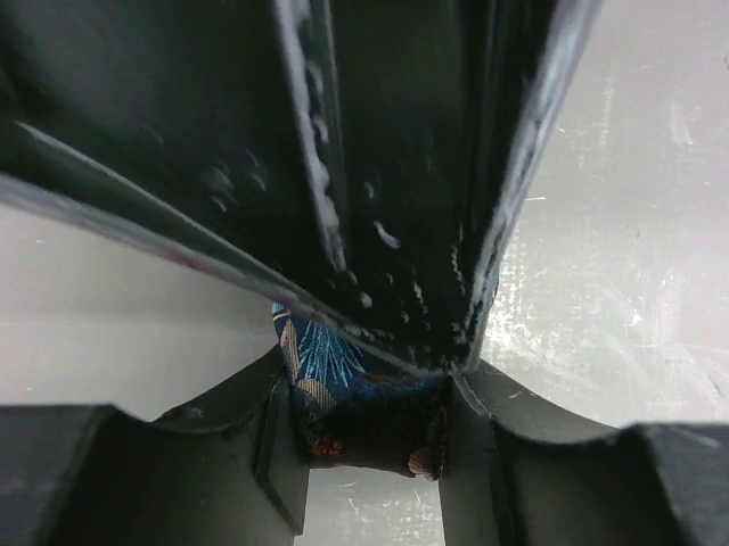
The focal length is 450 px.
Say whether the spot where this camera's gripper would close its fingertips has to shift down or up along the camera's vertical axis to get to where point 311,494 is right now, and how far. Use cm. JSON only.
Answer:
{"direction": "down", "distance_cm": 5.8}

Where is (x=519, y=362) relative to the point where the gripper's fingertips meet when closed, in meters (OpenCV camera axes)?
(0.050, 0.011, 0.001)

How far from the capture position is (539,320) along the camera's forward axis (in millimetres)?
150

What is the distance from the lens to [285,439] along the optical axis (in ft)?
0.288

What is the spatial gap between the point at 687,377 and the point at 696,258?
4.1 centimetres

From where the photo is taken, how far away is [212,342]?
0.150 m

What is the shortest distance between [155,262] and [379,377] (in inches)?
3.76

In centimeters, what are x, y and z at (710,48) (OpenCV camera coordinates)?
(10.9, -7.3, 14.2)

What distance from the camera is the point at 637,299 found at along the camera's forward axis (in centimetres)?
14.9

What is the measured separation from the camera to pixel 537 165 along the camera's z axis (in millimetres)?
144

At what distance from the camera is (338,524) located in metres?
0.156

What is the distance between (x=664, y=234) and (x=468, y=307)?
0.368 ft

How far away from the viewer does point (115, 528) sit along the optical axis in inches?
1.50

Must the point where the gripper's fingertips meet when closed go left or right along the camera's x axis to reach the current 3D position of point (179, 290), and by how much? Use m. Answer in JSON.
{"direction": "left", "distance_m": 0.065}

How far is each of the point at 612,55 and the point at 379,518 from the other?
0.174m

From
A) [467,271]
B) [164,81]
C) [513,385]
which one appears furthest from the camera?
[513,385]

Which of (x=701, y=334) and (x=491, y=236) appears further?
(x=701, y=334)

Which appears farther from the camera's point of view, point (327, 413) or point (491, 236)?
point (327, 413)

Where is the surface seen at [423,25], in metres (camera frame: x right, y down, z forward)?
(0.006, -0.026, 0.047)

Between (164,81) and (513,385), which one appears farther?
(513,385)

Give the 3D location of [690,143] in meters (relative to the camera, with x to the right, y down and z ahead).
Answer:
(0.105, -0.043, 0.145)

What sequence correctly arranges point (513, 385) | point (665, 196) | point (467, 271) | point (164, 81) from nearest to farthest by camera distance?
point (164, 81)
point (467, 271)
point (513, 385)
point (665, 196)

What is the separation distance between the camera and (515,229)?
14.7 centimetres

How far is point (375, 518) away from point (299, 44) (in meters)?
0.156

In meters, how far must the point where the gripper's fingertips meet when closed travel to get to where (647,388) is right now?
0.097

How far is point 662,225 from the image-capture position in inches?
5.78

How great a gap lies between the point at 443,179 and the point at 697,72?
139mm
